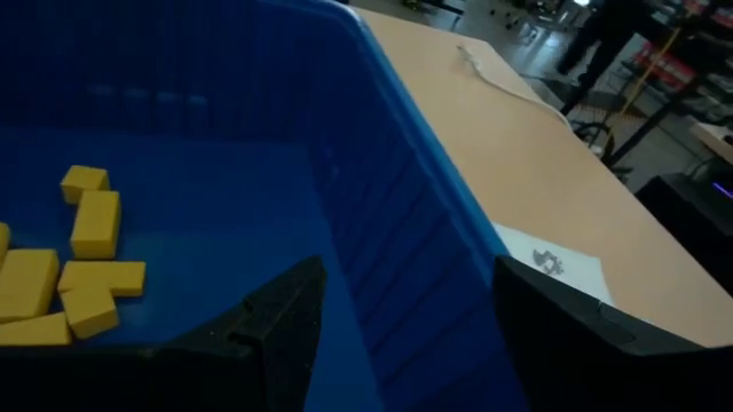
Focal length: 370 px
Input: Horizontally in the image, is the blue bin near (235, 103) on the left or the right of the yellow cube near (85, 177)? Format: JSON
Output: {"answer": "right"}
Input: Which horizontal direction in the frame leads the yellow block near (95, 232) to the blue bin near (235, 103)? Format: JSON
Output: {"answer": "right"}
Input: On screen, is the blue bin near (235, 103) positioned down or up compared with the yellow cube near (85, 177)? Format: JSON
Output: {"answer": "up"}
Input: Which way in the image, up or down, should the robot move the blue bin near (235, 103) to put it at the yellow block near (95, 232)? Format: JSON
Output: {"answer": "down"}
